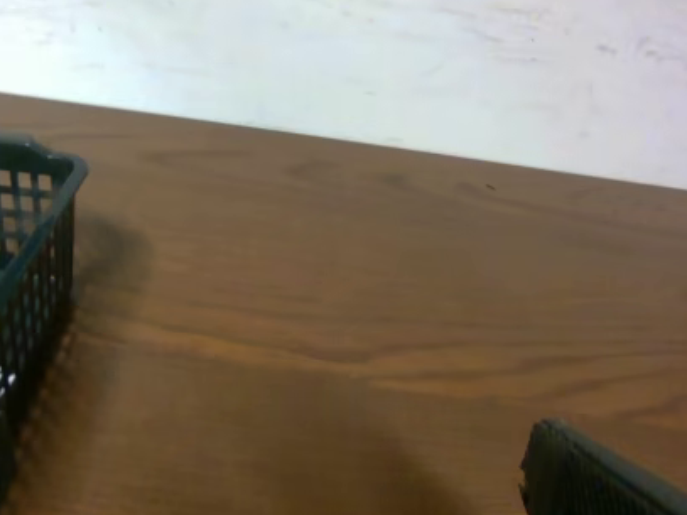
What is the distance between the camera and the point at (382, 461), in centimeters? 28.0
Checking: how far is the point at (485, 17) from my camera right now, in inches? 20.7
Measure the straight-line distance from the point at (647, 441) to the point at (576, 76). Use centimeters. 36.8
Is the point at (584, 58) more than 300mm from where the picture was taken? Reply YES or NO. YES.
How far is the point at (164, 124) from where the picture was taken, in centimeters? 56.2
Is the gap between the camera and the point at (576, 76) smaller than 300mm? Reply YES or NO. NO.
